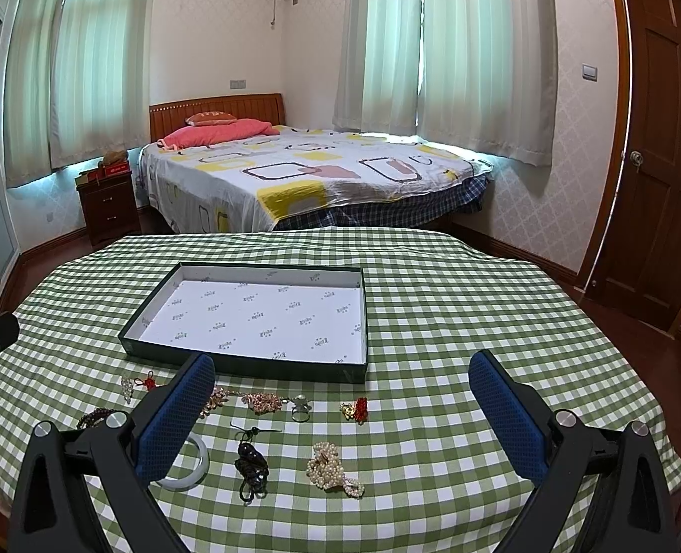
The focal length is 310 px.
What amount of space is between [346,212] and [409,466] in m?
0.824

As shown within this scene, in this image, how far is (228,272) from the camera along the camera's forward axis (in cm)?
51.6

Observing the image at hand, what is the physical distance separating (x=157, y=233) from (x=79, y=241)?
80.1cm

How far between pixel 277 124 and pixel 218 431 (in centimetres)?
310.9

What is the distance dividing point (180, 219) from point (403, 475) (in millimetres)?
1492

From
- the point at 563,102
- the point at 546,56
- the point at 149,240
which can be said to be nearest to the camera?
the point at 149,240

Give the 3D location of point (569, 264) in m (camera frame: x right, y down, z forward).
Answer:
(1.353, -0.064, 1.453)

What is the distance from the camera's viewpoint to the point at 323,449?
10.10 inches

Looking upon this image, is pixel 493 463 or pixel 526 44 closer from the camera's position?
pixel 493 463

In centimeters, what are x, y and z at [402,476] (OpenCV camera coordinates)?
(5.8, 18.9, 24.2)

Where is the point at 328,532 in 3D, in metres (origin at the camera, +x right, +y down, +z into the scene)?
(-0.010, 0.215, 0.192)

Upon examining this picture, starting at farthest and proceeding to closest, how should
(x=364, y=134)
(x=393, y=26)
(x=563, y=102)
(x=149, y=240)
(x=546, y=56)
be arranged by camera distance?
(x=364, y=134) → (x=393, y=26) → (x=563, y=102) → (x=546, y=56) → (x=149, y=240)

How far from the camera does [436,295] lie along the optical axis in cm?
50.6

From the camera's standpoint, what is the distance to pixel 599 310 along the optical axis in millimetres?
1305

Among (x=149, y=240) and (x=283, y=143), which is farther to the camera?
(x=283, y=143)

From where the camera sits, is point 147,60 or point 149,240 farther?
point 147,60

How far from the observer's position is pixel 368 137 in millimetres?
2050

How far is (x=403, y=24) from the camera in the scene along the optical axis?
1.495m

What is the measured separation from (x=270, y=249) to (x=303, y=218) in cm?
27.9

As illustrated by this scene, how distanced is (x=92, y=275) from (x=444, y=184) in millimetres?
1392

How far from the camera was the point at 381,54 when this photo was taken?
172.4 cm

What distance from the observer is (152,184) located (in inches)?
68.67

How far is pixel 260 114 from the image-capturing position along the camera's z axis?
8.761 ft
